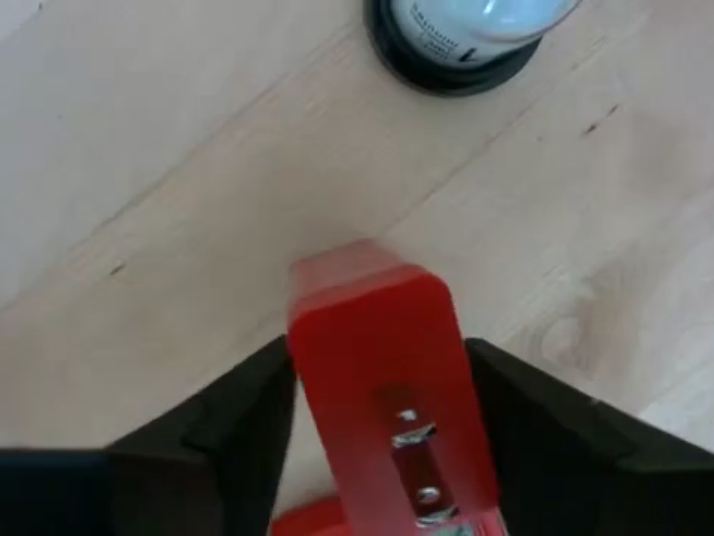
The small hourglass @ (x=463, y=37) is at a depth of 10.2 cm.
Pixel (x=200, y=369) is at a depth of 13.0 cm.
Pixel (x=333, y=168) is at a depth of 12.7 cm.
